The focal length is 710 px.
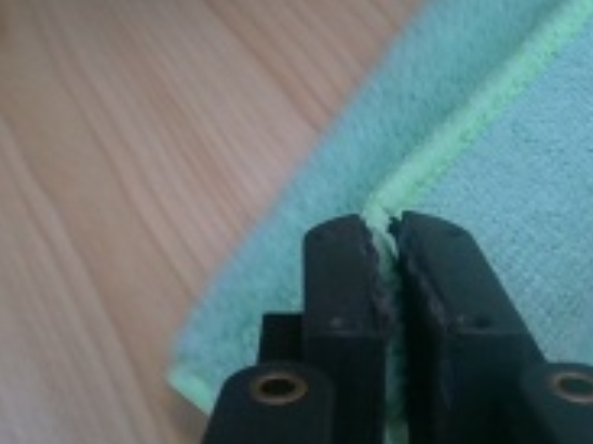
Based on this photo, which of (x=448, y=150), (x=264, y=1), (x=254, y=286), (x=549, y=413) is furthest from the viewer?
(x=264, y=1)

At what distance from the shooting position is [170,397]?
0.153 metres

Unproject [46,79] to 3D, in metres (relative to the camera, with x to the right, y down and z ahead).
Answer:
(-0.070, -0.040, 0.202)

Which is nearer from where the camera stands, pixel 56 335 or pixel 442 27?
pixel 56 335

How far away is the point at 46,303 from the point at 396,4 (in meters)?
0.123

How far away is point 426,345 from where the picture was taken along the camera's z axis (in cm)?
8.2

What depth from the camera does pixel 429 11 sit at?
0.638ft

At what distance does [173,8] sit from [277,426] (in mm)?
169

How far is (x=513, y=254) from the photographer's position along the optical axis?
11.7 centimetres

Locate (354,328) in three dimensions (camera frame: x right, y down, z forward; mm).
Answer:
(6, 12, 77)

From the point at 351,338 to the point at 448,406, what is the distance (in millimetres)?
13

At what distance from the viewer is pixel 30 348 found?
0.535 ft

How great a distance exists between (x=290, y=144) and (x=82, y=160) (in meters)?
0.055

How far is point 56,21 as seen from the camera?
213 mm

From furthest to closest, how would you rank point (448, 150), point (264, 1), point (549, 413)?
point (264, 1) → point (448, 150) → point (549, 413)

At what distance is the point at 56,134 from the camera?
19.2 centimetres

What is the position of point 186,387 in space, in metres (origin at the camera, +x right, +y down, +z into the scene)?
(-0.023, 0.035, 0.150)

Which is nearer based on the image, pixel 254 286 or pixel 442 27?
pixel 254 286

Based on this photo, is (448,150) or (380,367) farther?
(448,150)

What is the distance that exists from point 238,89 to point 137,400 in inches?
3.38

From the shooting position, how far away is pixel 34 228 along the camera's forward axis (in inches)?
7.03

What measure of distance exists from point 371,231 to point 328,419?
49 mm

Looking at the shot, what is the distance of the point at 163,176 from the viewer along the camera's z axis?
181 millimetres
